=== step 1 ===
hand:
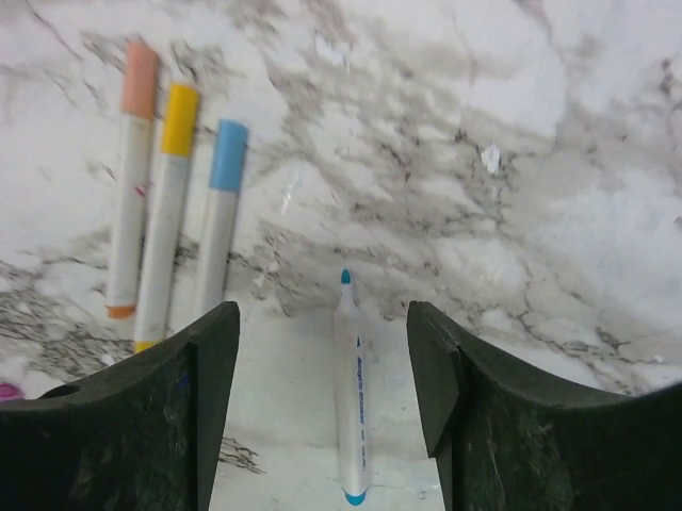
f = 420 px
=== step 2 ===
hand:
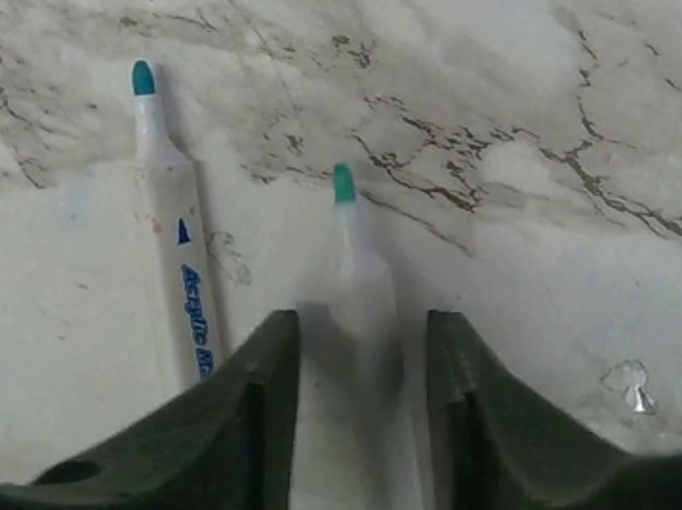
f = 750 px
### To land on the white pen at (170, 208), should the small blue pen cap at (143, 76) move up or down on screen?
down

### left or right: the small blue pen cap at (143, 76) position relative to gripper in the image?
left

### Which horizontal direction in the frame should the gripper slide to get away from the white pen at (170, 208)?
right

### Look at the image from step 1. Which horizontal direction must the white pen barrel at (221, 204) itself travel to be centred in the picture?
right

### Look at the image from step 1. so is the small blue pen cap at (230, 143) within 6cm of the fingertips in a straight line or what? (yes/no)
No

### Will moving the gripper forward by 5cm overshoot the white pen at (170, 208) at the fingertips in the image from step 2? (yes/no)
Yes

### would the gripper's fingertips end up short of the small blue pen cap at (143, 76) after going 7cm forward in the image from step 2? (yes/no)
No

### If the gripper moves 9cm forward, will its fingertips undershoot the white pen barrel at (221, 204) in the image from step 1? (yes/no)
No

